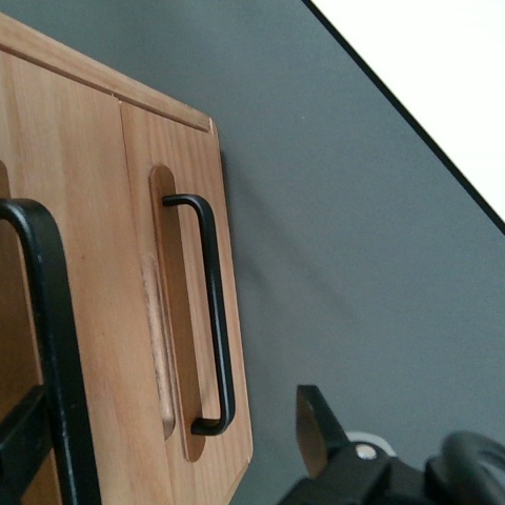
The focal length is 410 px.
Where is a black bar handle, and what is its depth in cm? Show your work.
Location: (28, 216)
Edges: (4, 199), (97, 475)
Size in the image = √((97 - 4)² + (475 - 199)²) = 291 px
True size ≈ 10.1 cm
Distance from the camera = focal length × true size / size in the image = 410 × 10.1 / 291 = 14.2 cm
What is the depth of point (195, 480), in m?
0.289
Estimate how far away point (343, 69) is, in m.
0.343
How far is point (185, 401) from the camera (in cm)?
28.4
